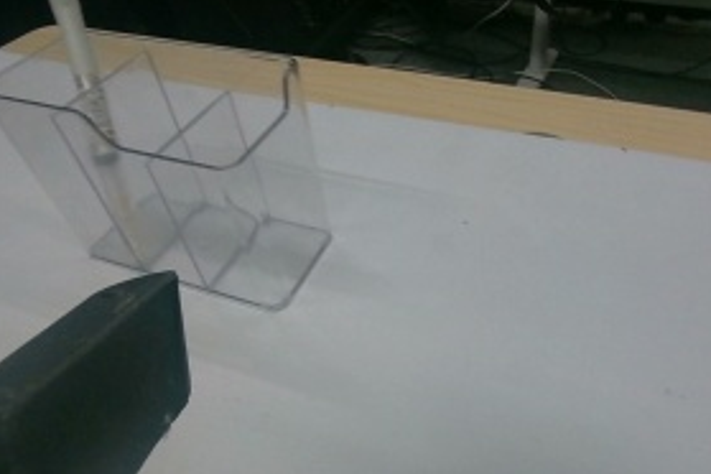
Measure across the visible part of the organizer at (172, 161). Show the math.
Physical span ≈ 13.5 cm
Edge pixels: (16, 146), (319, 189)
Span in the image = √((319 − 16)² + (189 − 146)²) = 306 px
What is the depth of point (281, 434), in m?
0.222
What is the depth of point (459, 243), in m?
0.291
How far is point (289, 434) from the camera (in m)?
0.222
